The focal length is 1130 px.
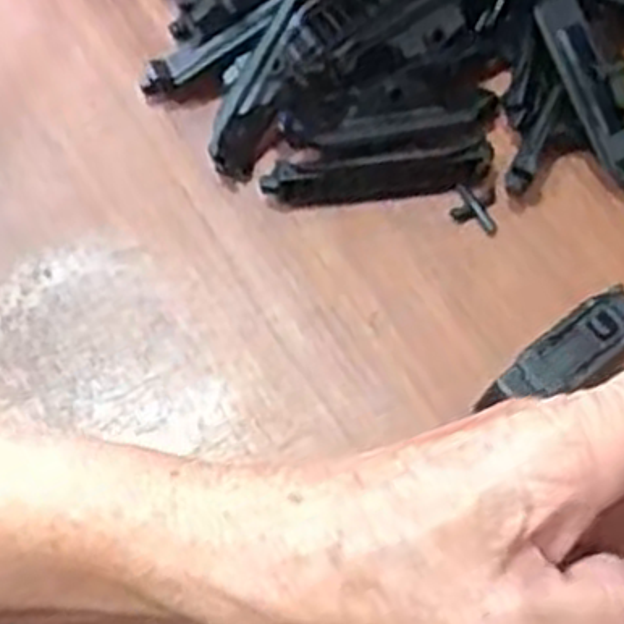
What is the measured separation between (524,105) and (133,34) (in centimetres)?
15.3

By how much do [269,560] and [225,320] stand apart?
0.574 ft

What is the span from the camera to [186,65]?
1.432 feet

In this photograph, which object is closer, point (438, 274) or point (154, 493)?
point (154, 493)

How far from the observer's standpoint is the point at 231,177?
42.9 centimetres

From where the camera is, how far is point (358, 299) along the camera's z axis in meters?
0.41

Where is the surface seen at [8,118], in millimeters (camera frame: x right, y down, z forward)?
(-114, -72, 442)

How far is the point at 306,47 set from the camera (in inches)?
15.70

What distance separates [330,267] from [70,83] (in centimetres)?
12.5

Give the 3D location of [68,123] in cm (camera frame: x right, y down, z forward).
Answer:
(-9.1, -7.0, 44.1)

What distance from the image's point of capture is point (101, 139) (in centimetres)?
43.7

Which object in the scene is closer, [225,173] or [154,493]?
[154,493]

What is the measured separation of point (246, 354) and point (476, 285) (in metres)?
0.09

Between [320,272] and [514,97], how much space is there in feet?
0.31

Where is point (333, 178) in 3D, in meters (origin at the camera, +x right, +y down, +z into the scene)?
(0.008, -0.047, 0.418)

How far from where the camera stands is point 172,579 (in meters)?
0.25

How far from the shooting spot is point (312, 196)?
42.3 centimetres

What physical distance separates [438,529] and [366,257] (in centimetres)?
19.3

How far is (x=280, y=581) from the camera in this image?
0.787 feet

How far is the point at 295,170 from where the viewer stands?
41.2 centimetres
